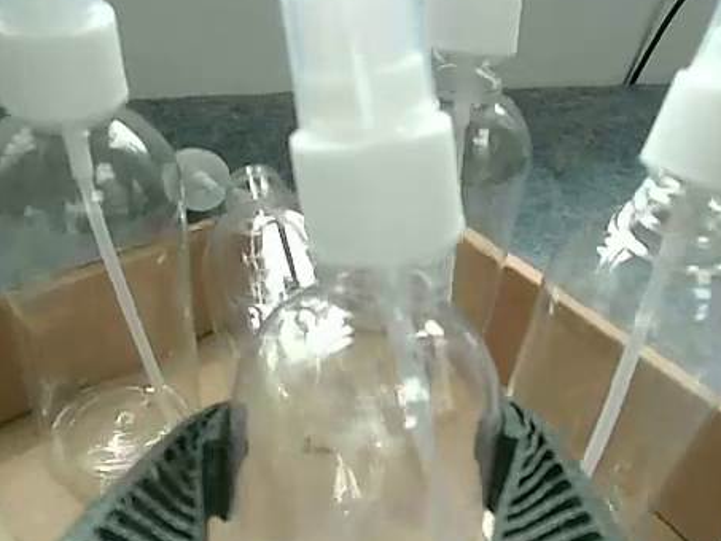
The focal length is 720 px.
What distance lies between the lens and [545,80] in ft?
1.48

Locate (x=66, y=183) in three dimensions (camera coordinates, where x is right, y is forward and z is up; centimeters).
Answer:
(-5.8, 14.5, 1.7)

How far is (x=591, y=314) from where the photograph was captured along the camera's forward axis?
14.0 centimetres

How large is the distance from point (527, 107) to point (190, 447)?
1.194 ft

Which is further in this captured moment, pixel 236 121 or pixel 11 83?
pixel 236 121

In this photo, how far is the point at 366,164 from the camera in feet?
0.29

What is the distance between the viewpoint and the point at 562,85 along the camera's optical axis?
459 millimetres

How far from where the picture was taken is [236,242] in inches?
7.60

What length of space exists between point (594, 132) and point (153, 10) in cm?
24.4

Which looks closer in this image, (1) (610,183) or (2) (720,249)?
(2) (720,249)

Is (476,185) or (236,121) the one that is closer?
(476,185)

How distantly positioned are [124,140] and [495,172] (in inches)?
3.45

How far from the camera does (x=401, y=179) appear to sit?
0.09 metres

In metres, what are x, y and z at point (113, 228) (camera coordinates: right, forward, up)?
(-0.052, 0.153, 0.009)

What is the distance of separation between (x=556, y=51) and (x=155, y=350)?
1.150ft

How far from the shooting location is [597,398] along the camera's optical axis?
14.6 cm

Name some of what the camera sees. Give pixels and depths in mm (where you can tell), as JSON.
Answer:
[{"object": "smaller-looking bottle", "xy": [257, 241], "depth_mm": 191}, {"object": "clear bottle", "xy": [363, 427]}]

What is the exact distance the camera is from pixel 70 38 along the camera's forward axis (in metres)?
0.13
